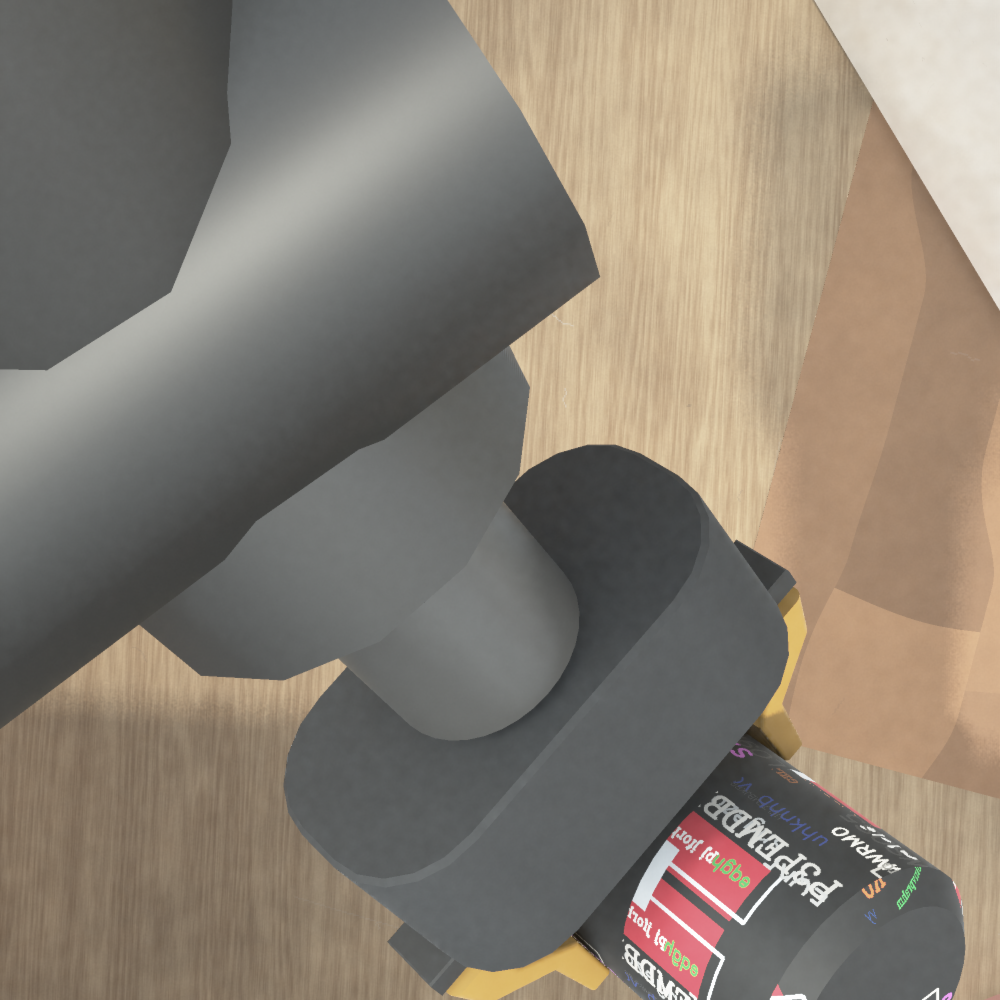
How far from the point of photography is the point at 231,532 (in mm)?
272

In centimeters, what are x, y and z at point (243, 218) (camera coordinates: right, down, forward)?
(-3.3, -3.6, 23.4)

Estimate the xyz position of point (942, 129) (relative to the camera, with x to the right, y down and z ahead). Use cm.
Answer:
(15.1, -12.6, 62.4)

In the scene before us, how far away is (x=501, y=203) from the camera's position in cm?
24.7

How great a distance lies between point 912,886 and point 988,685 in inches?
12.09

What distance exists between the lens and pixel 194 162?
8.88 inches

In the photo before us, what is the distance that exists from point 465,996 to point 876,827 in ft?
0.323

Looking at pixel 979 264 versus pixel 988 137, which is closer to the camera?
pixel 988 137

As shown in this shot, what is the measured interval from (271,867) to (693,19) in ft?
1.153

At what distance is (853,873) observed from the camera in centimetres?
38.5

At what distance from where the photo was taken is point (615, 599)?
36.6cm

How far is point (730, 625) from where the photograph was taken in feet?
1.220

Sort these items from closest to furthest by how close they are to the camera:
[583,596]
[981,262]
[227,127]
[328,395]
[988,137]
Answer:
[227,127] < [328,395] < [583,596] < [988,137] < [981,262]

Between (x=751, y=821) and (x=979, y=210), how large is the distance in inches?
12.19

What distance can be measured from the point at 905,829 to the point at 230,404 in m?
0.491

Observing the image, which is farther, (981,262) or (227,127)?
(981,262)

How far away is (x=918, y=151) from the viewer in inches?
26.02

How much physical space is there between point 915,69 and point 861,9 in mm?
34

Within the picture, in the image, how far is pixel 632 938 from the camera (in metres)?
0.408

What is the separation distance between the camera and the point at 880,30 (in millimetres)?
626

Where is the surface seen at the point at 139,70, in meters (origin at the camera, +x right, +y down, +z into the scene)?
(-0.041, -0.049, 0.208)

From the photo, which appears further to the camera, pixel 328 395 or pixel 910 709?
pixel 910 709

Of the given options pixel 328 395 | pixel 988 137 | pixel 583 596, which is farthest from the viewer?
pixel 988 137
